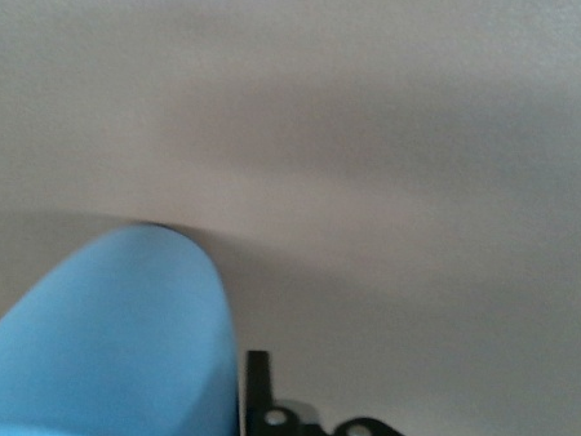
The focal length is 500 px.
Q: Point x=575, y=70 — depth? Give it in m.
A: 0.165 m, roughly.
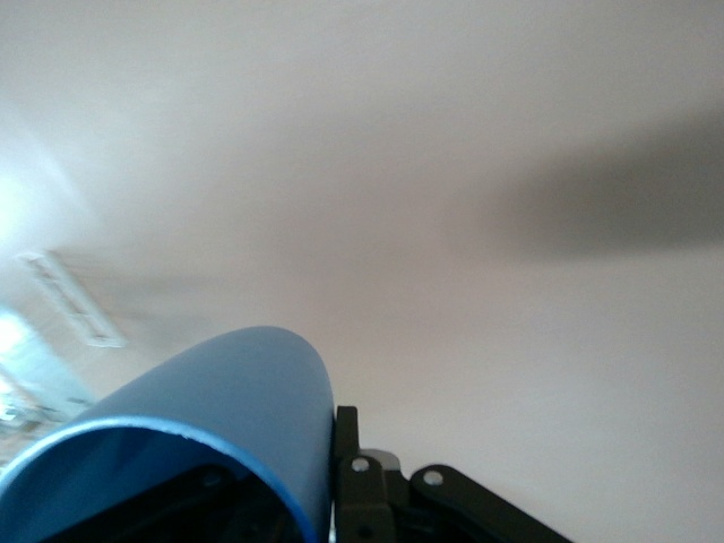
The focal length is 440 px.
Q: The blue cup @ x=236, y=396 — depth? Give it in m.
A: 0.107 m, roughly.
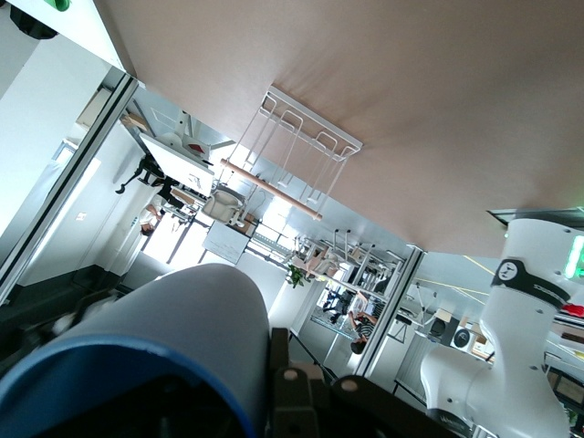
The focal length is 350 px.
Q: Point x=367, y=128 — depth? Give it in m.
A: 0.677 m, roughly.
